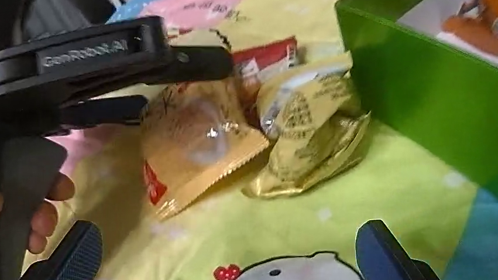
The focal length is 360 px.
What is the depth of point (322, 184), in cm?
18.4
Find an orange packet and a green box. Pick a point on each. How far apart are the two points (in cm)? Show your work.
Orange packet: at (199, 138), depth ≈ 19.4 cm
Green box: at (488, 122), depth ≈ 11.8 cm
Difference across the image ≈ 12.0 cm
Depth difference = 19.4 - 11.8 = 7.6 cm
Total distance = sqrt(difference across the image^2 + depth difference^2) = sqrt(12.0^2 + 7.6^2) = 14.2 cm
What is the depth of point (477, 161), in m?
0.14
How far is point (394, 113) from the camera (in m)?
0.18
